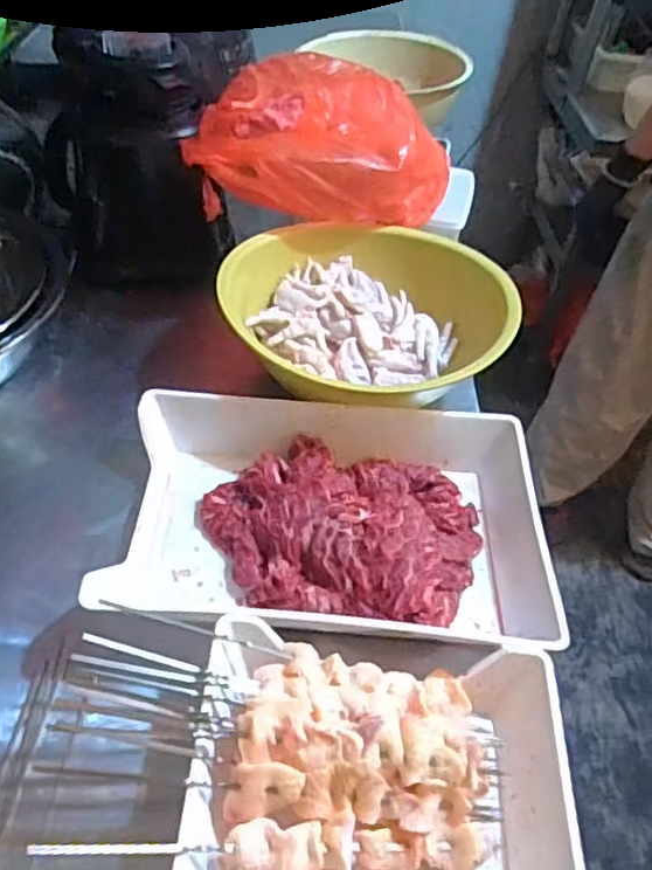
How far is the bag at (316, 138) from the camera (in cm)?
87.9
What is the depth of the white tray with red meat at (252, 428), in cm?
67.3
